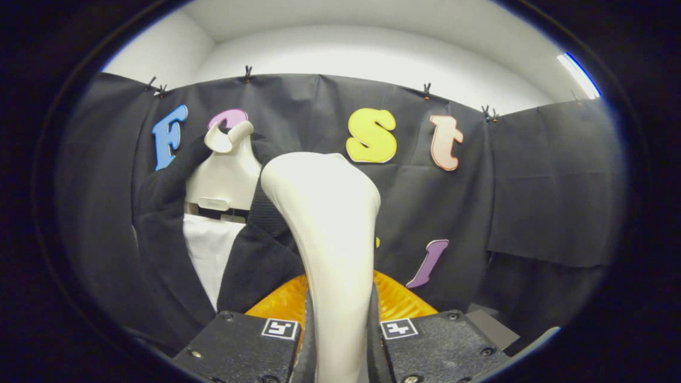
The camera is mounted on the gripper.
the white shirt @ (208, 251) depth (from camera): 197 mm
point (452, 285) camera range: 729 mm
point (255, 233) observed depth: 193 mm
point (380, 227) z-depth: 678 mm
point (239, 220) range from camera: 223 mm
